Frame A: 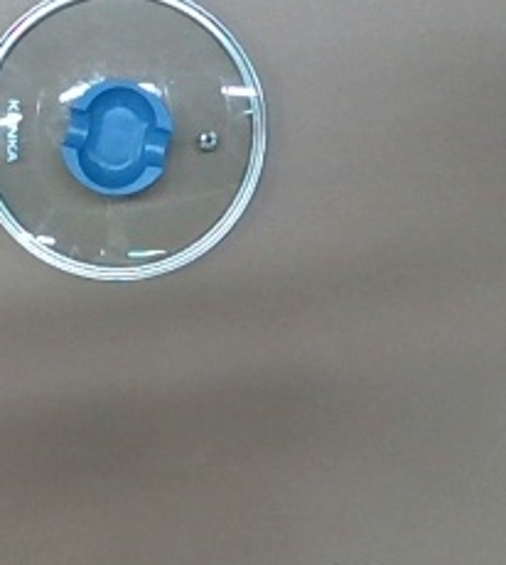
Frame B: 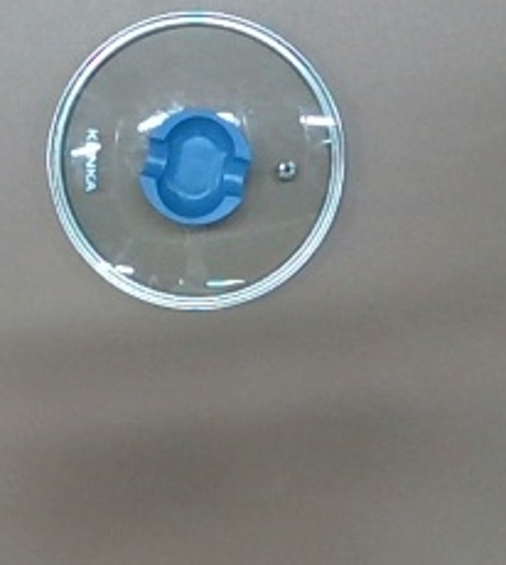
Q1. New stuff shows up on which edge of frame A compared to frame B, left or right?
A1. right

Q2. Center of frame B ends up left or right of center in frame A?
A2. left

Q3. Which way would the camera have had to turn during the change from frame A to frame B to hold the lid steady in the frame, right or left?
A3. right

